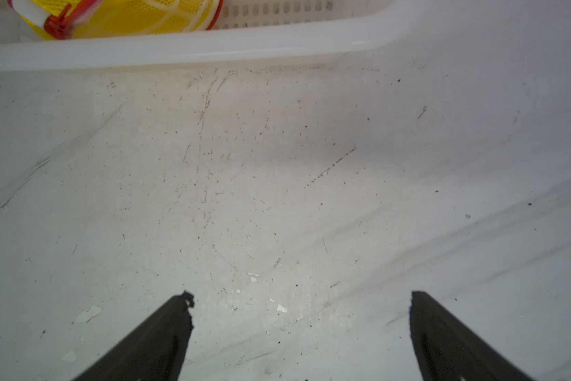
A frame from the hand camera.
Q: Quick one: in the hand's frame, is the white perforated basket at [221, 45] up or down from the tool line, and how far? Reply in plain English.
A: It's 9.0 cm up in the gripper's frame.
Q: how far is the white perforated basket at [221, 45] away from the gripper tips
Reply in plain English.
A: Distance from the fingertips to the white perforated basket at [221, 45]: 11.8 cm.
